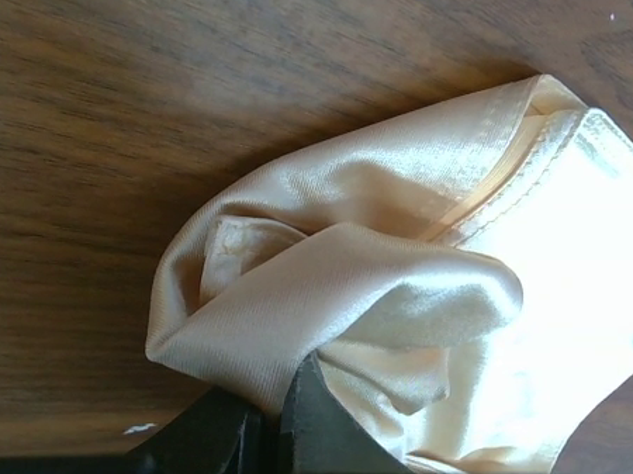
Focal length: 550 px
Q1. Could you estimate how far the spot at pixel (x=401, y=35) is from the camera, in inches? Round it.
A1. Around 5 in

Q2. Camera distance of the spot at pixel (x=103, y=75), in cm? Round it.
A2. Around 10 cm

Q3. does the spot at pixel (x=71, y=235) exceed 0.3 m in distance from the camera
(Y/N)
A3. N

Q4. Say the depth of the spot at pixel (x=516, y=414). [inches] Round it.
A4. Around 9 in

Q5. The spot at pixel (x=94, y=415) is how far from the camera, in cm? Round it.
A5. Around 15 cm

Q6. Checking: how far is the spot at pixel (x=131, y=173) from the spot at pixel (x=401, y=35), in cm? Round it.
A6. Around 6 cm

